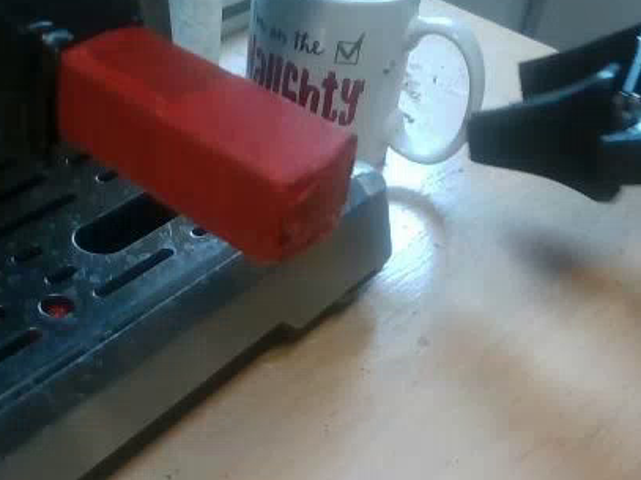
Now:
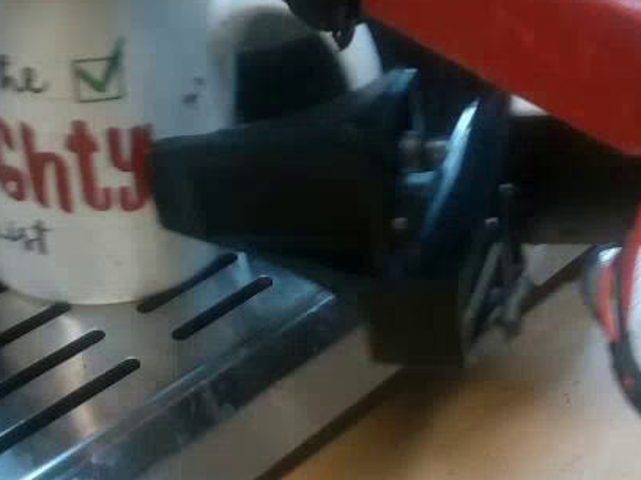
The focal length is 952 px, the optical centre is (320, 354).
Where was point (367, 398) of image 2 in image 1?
[143, 436]
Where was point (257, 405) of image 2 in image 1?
[25, 451]
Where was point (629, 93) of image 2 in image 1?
[252, 222]
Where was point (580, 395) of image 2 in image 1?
[337, 425]
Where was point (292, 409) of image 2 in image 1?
[61, 453]
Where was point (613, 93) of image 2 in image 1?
[242, 221]
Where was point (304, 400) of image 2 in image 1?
[74, 443]
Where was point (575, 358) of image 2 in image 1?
[334, 391]
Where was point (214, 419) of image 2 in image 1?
out of view
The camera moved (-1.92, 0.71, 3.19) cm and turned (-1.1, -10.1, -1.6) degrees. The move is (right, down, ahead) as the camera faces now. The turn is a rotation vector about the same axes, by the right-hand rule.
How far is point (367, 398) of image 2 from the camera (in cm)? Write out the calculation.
In image 1: (143, 436)
Lens distortion: small
Corrected for the turn = (143, 436) rotated by (1.1, 10.1, 1.6) degrees = (311, 414)
Disparity in x = 311 - 367 = -56 px
Pixels from centre = 311 - 320 = -9 px
Depth = (focal length * move right - pixels from centre * move ahead) / disparity = (952 * (-1.92) - (-9) * 3.19) / (-56) = (-1827.84 - (-28.71)) / (-56) = -1799.13 / (-56) = 32.1 cm
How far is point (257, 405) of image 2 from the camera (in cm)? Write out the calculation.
In image 1: (25, 451)
Lens distortion: small
Corrected for the turn = (25, 451) rotated by (1.1, 10.1, 1.6) degrees = (199, 424)
Disparity in x = 199 - 257 = -58 px
Pixels from centre = 199 - 320 = -121 px
Depth = (focal length * move right - pixels from centre * move ahead) / disparity = (952 * (-1.92) - (-121) * 3.19) / (-58) = (-1827.84 - (-385.99)) / (-58) = -1441.85 / (-58) = 24.9 cm
